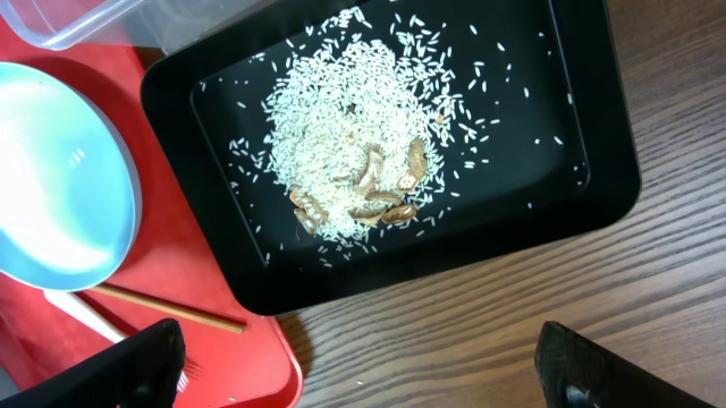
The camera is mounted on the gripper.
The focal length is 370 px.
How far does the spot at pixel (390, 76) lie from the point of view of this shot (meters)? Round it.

0.24 meters

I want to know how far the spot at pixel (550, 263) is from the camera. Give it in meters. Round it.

0.27 meters

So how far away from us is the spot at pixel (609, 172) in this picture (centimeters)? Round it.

23 centimeters

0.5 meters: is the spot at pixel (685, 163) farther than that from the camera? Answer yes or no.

no

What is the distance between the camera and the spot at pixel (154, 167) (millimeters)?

291 millimeters

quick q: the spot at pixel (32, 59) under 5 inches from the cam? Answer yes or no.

no

